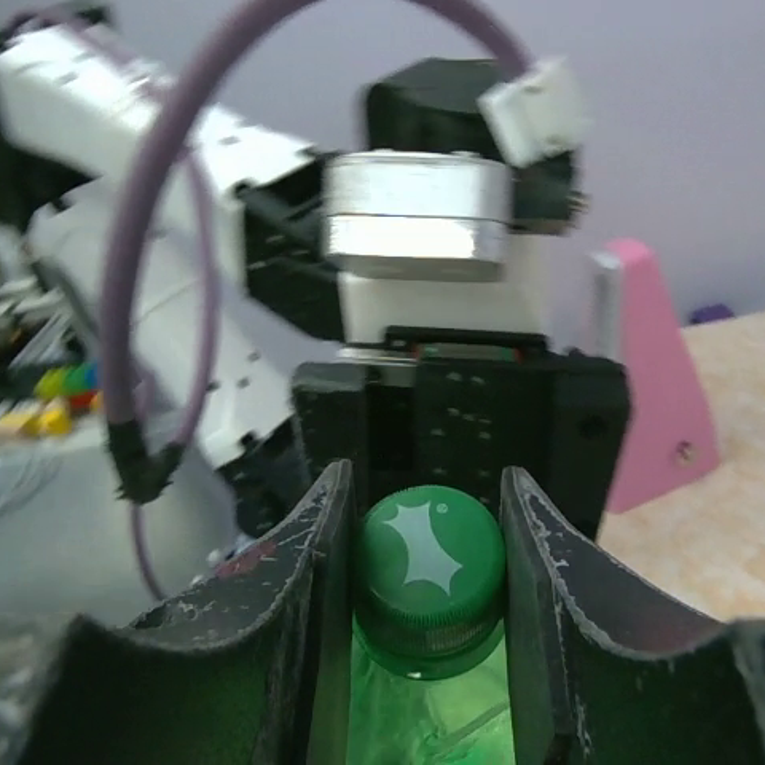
Given the pink block seen at 666,458 and the dark green cap seen at 427,549, which one is closer to the end-effector's fingertips?

the dark green cap

Pretend the robot grabs the pink block seen at 666,458 and brings it to the bottle seen at 427,646. Does the gripper carry it left or right in the frame?

left

Against the bottle seen at 427,646 as a reference, what is the depth of the pink block seen at 666,458 relative to the camera? Answer farther or closer.

farther

